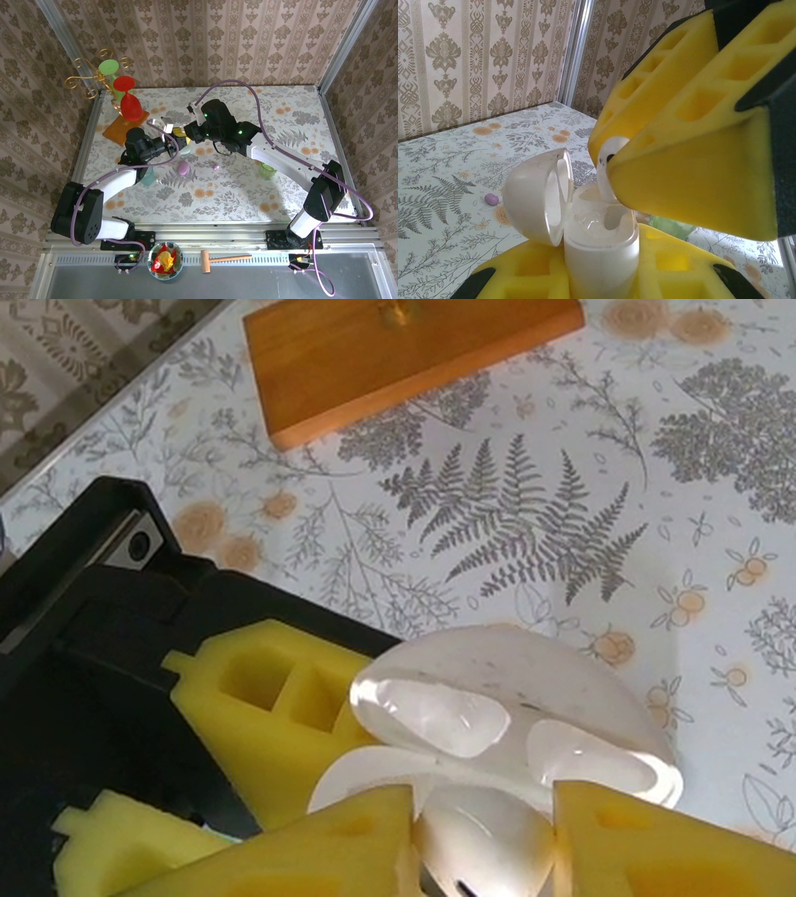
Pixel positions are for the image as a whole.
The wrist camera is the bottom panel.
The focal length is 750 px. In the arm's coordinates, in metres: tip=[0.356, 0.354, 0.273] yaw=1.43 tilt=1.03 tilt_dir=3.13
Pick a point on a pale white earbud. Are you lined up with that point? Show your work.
Pale white earbud: pixel (488, 851)
Spot straight below the gripper: (483, 821)
Offset right in the image ≈ 0.002 m
Offset up in the image ≈ -0.005 m
Image right, in the arm's axes = (cos(yaw), sin(yaw)) = (cos(1.43), sin(1.43)) = (0.140, 0.990)
Image up, in the arm's axes = (-sin(yaw), cos(yaw)) = (-0.990, 0.140)
Move = offset right * image right + offset up * image up = 0.002 * (0.140, 0.990) + (-0.005) * (-0.990, 0.140) = (0.005, 0.001) m
Goal = tip + move = (0.356, 0.354) + (0.005, 0.001) = (0.361, 0.355) m
Distance to move = sqrt(0.005^2 + 0.001^2) = 0.005 m
Lined up (within 0.02 m)? 0.005 < 0.02, so yes
